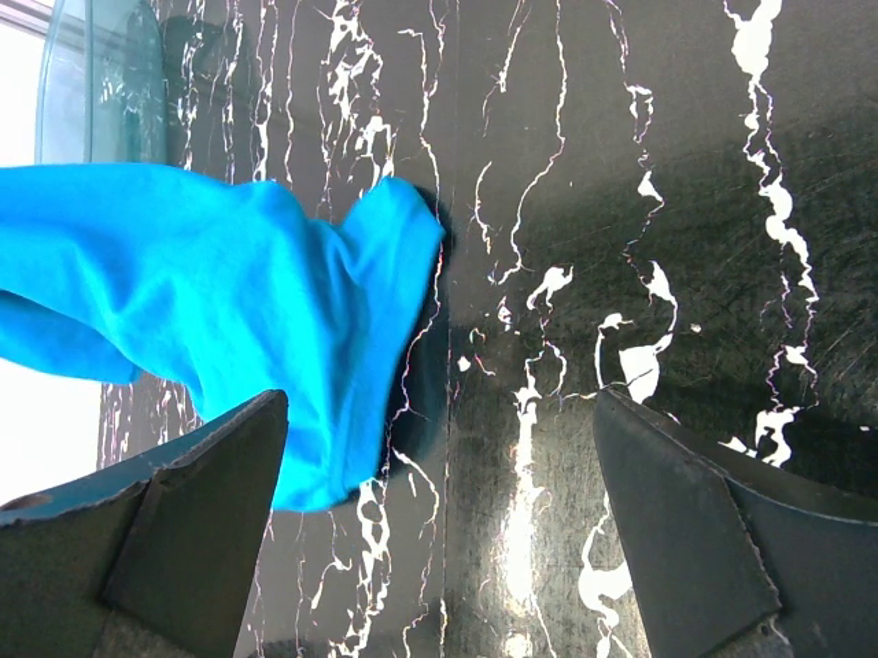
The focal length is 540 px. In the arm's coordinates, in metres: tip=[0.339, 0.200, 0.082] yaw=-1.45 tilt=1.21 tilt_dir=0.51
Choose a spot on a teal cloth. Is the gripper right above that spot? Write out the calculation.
Teal cloth: pixel (169, 273)
Spot straight below the gripper: (572, 409)
Offset right in the picture ≈ -0.156 m
Offset up in the picture ≈ 0.066 m
Picture right, in the arm's axes = (cos(yaw), sin(yaw)) = (cos(-1.45), sin(-1.45)) = (0.121, -0.993)
Picture up, in the arm's axes = (-sin(yaw), cos(yaw)) = (0.993, 0.121)
Move = offset right × picture right + offset up × picture up = -0.156 × (0.121, -0.993) + 0.066 × (0.993, 0.121) = (0.047, 0.163) m
Target = tip + move = (0.339, 0.200) + (0.047, 0.163) = (0.386, 0.363) m
Distance to move = √(0.047² + 0.163²) = 0.170 m
Lined up (within 0.02 m)? 0.170 ≥ 0.02, so no
